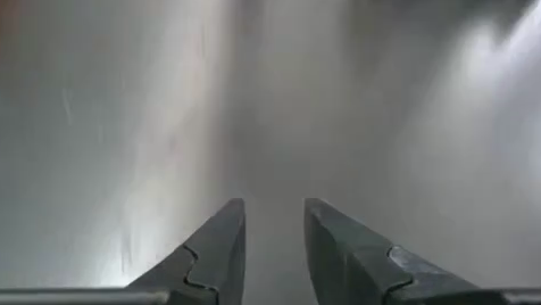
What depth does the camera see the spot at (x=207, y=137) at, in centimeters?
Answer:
28.1 cm
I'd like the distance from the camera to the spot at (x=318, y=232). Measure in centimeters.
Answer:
9.2 cm
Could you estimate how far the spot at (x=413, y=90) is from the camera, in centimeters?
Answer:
33.1 cm
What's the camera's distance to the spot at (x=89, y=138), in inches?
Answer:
10.5 in
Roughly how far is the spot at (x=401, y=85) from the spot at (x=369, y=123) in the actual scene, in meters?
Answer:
0.053 m
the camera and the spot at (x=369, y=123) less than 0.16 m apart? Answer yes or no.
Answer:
no
